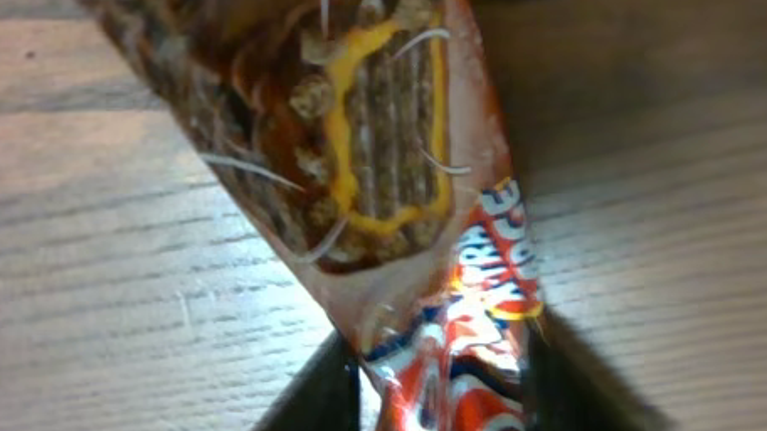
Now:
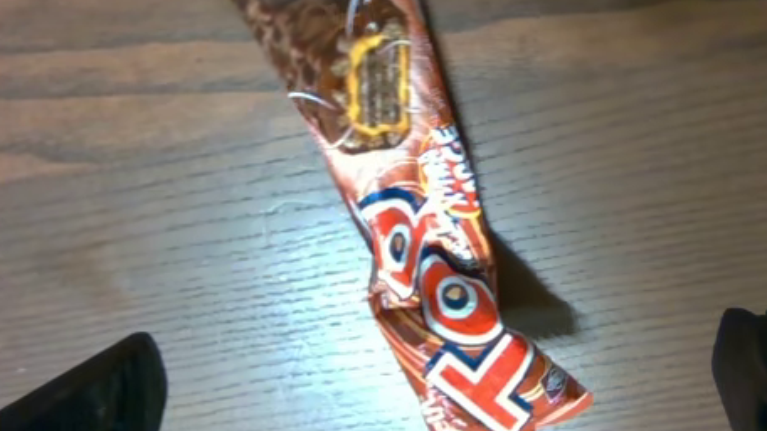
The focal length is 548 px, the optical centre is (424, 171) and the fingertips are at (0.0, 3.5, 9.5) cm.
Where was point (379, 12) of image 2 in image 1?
out of view
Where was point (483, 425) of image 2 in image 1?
out of view
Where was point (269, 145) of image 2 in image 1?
[179, 196]
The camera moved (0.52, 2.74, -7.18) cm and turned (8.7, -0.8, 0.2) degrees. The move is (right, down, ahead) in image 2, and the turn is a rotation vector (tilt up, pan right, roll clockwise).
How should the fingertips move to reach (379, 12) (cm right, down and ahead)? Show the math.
In image 1: out of view, so can't triangulate
Depth ≈ 13.9 cm
Right of the camera = (x - centre x) * depth / focal length = (379 - 424) * 13.9 / 548 = -1.1 cm
Down from the camera = (y - centre y) * depth / focal length = (12 - 171) * 13.9 / 548 = -4.0 cm
Offset = (right, down, depth) - fingertips = (-1.1, -4.0, 13.9) - (0.0, 3.5, 9.5) = (-1.1, -7.5, 4.4) cm
If I closed now, would that point be between the fingertips? no
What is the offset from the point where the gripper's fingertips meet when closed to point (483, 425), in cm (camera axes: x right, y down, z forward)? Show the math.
In image 1: out of view, so can't triangulate
Depth ≈ 15.9 cm
Right of the camera = (x - centre x) * depth / focal length = (483 - 424) * 15.9 / 548 = 1.7 cm
Down from the camera = (y - centre y) * depth / focal length = (425 - 171) * 15.9 / 548 = 7.4 cm
Offset = (right, down, depth) - fingertips = (1.7, 7.4, 15.9) - (0.0, 3.5, 9.5) = (1.7, 3.9, 6.4) cm
If I closed now, would that point be between the fingertips? no
